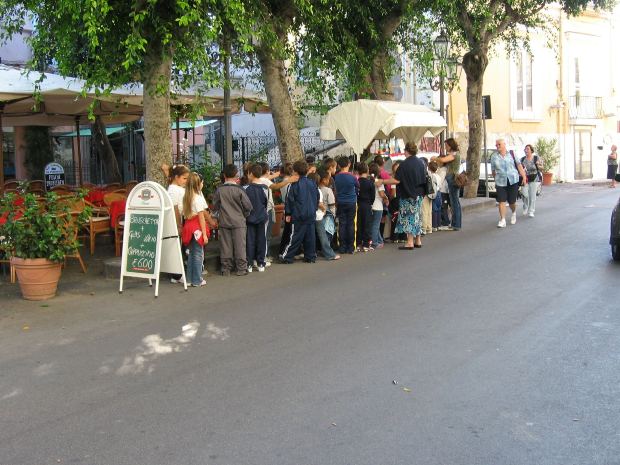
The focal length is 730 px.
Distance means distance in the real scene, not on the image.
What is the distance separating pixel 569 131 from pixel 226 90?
2615 cm

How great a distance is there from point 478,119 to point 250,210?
12826 millimetres

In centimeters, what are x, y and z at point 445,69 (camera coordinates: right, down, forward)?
(317, -381, 1711)

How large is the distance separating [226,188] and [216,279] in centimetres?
127

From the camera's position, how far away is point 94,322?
7.77 metres

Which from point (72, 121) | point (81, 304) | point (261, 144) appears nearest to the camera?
point (81, 304)

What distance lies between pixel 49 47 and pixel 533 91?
26.2 m

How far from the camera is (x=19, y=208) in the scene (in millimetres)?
8953

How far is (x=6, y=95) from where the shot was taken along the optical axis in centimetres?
1145

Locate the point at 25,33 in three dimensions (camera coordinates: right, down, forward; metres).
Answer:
(-8.42, -5.89, 21.64)

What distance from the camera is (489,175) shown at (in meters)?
24.1

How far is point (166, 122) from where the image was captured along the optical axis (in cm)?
1072

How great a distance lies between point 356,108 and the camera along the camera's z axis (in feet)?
45.0

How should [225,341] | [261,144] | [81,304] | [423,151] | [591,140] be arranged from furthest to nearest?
[591,140], [423,151], [261,144], [81,304], [225,341]

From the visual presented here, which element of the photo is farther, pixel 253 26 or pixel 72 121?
pixel 72 121

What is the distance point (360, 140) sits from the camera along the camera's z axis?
45.2 ft

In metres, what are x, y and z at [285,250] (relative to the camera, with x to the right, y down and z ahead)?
(-0.39, 0.29, 11.66)

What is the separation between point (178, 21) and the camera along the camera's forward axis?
9.52 metres

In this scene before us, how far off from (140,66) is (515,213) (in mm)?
9638

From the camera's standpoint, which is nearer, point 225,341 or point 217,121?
point 225,341

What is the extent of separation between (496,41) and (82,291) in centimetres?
1890

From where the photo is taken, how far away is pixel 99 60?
1035 centimetres

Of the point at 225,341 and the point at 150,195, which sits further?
the point at 150,195
